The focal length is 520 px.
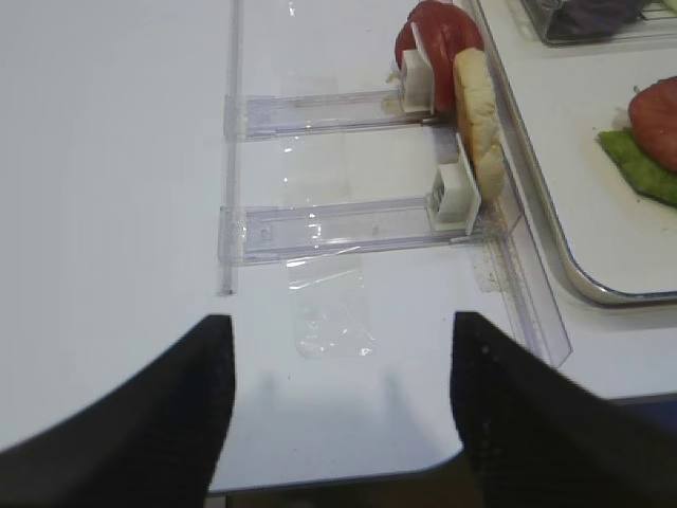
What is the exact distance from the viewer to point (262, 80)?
403mm

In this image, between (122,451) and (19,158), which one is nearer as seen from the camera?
(122,451)

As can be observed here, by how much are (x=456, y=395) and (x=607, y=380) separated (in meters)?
0.20

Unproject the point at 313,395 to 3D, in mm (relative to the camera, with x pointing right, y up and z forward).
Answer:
(-14, -87, 271)

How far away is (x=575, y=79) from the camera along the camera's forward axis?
0.39m

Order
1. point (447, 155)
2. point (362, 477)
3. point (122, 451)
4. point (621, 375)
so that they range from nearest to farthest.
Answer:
1. point (122, 451)
2. point (362, 477)
3. point (621, 375)
4. point (447, 155)

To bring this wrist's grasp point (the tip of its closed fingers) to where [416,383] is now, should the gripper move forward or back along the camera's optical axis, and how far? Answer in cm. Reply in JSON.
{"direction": "forward", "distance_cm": 15.2}

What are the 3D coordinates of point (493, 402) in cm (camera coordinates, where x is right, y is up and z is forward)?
(2.7, -3.1, 9.3)

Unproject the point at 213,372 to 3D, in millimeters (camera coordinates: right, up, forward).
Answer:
(-25, -28, 101)

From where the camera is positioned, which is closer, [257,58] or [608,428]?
[608,428]

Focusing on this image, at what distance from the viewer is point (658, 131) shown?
326mm

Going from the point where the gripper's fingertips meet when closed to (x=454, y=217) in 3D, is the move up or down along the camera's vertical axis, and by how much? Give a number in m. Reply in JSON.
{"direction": "up", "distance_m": 0.035}

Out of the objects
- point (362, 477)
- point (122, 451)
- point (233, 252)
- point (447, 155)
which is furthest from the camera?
point (447, 155)

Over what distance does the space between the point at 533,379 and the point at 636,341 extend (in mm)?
240

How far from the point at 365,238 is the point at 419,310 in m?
0.06

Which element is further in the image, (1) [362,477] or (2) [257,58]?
(2) [257,58]

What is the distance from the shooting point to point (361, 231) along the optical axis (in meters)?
0.33

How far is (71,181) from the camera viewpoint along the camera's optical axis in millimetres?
351

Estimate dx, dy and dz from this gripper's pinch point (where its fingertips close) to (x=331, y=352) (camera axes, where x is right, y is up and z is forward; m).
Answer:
(-0.006, -0.040, 0.162)

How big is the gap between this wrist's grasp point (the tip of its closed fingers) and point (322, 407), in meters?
0.16

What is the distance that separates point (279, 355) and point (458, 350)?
0.19m

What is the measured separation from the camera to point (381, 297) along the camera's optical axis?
0.30 meters

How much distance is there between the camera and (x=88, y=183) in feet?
1.15

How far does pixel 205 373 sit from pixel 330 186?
0.836ft

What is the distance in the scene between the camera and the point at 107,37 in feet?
1.43

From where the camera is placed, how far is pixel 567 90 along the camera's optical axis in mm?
387

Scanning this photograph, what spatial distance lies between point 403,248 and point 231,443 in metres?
0.15
